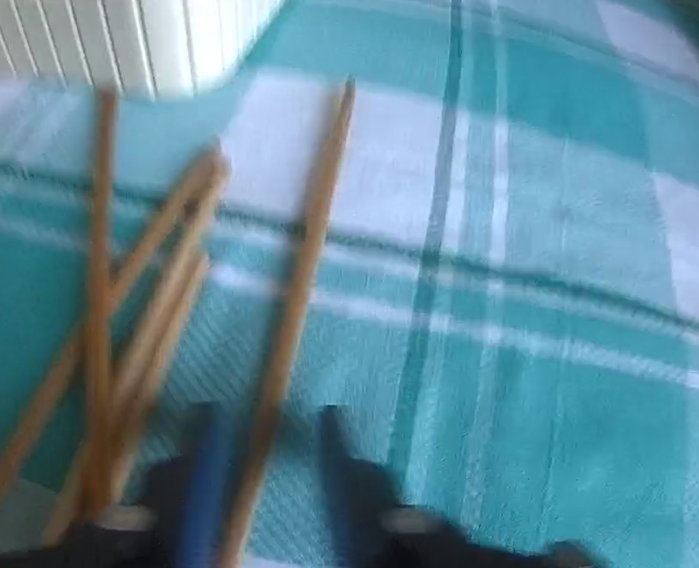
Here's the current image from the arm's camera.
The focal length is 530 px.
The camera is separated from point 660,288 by 0.172 metres.
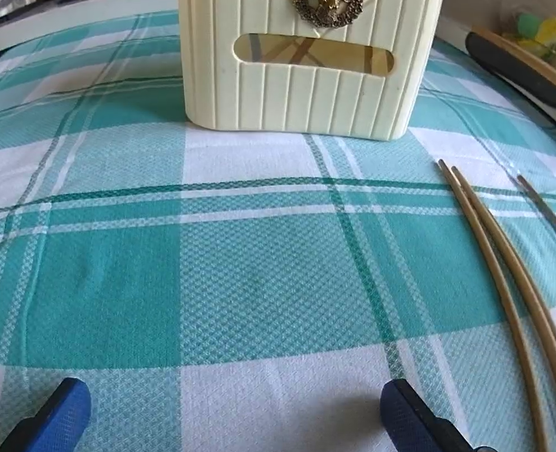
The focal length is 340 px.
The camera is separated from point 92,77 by 0.291 metres.
